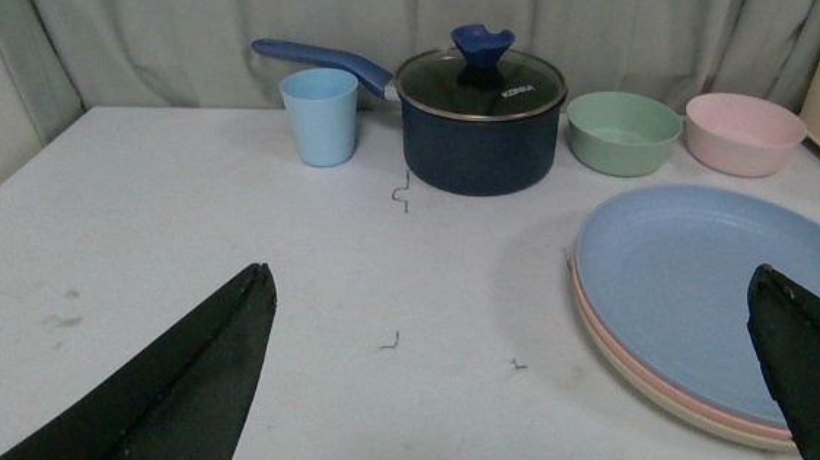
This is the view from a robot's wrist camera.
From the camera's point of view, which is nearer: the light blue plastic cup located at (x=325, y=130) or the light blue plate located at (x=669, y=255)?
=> the light blue plate
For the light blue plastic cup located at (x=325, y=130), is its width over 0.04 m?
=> yes
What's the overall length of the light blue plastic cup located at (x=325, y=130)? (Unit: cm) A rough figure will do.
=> 10 cm
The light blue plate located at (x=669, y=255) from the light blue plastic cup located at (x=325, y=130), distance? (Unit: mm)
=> 332 mm
